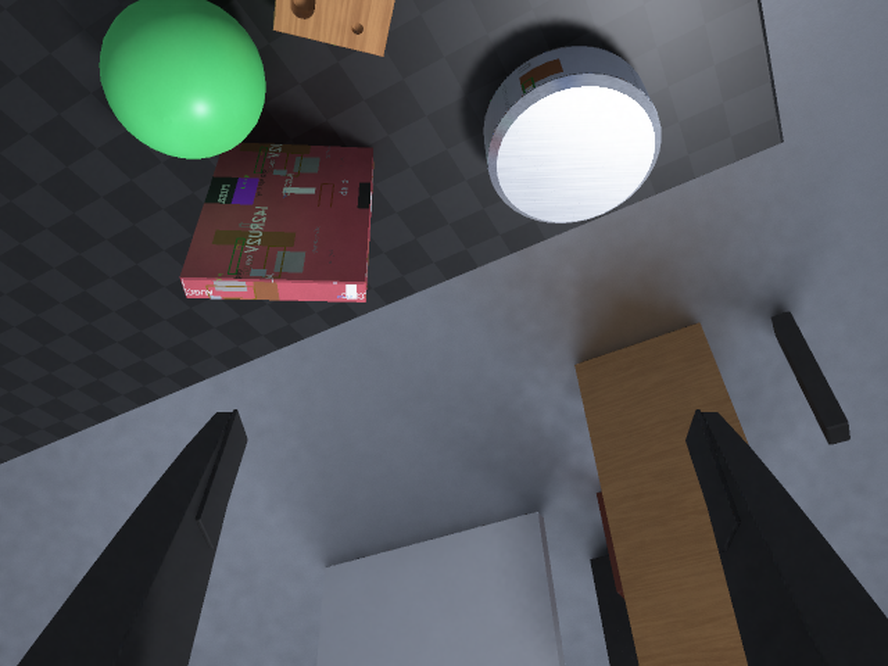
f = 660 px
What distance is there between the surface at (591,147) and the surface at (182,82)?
184 mm

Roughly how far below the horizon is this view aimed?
41 degrees

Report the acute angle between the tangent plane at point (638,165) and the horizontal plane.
0 degrees

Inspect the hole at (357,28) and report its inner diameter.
5 mm

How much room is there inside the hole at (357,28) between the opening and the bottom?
3 mm

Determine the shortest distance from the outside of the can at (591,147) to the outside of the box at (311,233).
59 mm

